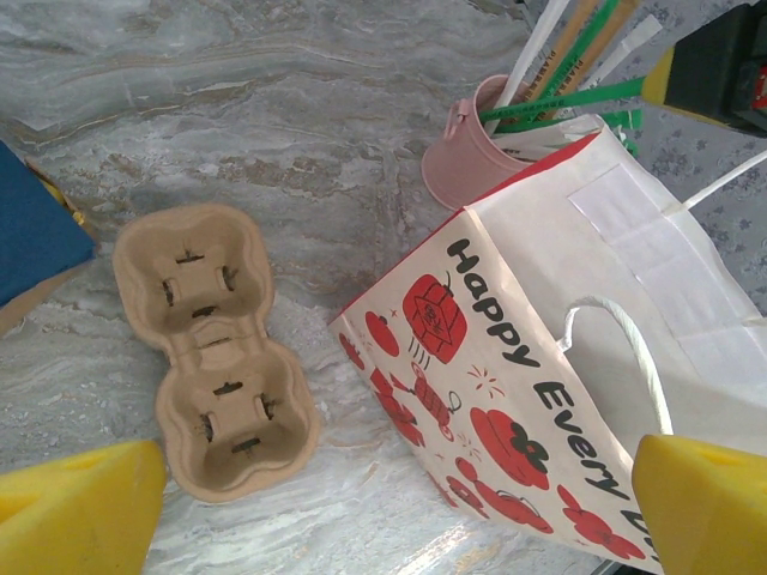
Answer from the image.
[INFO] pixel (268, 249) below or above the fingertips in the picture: Above.
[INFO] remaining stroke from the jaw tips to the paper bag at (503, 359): 12.1 cm.
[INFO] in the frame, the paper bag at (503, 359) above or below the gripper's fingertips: Above.
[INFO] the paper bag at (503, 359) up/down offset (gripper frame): Down by 5.7 cm.
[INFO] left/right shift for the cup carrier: Left by 12.7 cm.
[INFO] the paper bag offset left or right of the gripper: Right by 5.2 cm.
